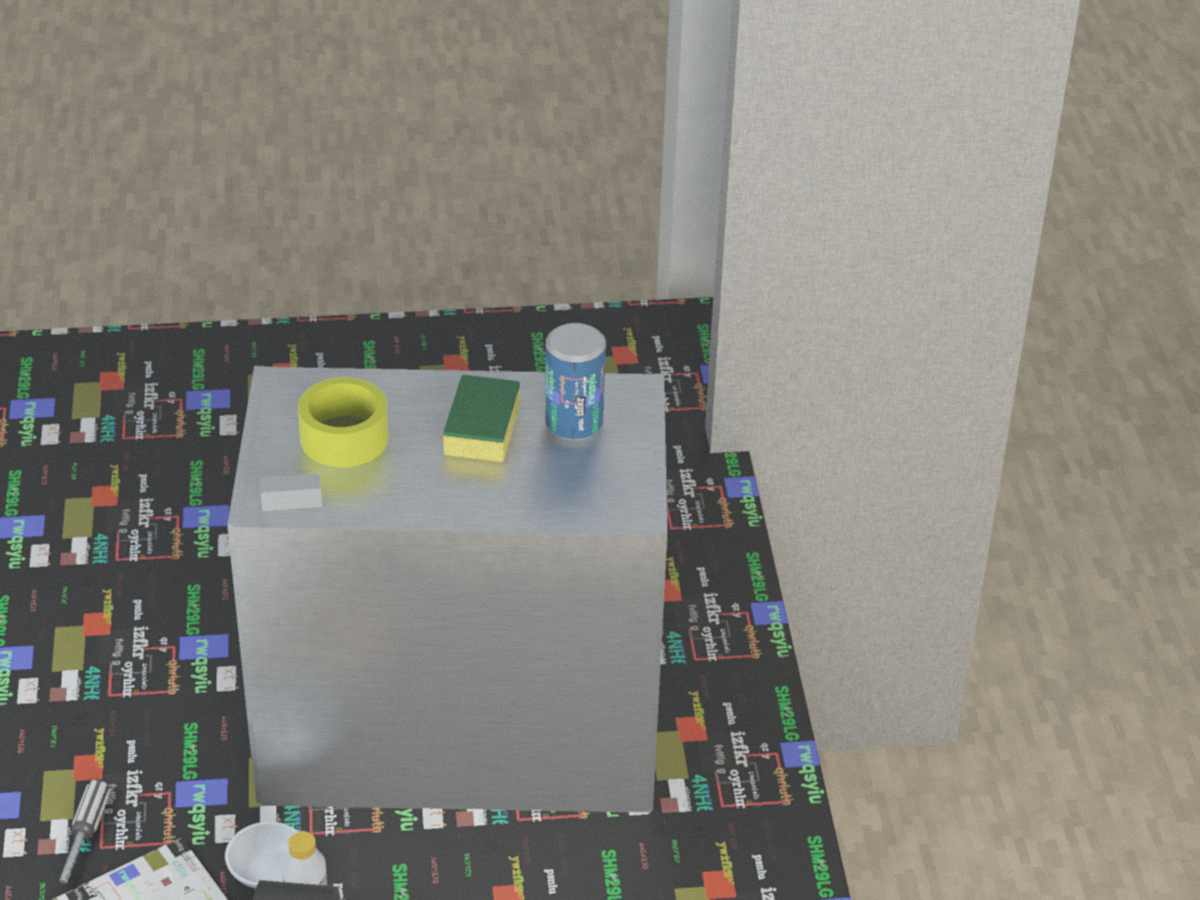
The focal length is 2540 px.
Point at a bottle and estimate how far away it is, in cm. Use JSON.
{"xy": [303, 861], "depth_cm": 284.1}
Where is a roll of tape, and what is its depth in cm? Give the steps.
Pixel: (343, 439)
Opposite edges: (299, 424), (387, 420)
Size in pixels = √((387 − 299)² + (424 − 420)²) = 88 px
Actual size ≈ 9.7 cm
Depth = focal length × actual size ÷ size in pixels = 2540 × 9.7 ÷ 88 = 280.0 cm
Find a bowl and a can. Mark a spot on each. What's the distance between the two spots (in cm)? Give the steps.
Bowl: pixel (259, 852), depth ≈ 298.6 cm
Can: pixel (575, 381), depth ≈ 280.4 cm
Gap across the image ≈ 66.3 cm
Depth gap = 298.6 − 280.4 = 18.2 cm
Straight-line distance = √(gap across the image² + depth gap²) = √(66.3² + 18.2²) = 68.8 cm
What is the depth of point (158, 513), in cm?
342.9
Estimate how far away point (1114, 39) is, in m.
5.59
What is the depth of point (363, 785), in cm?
302.0
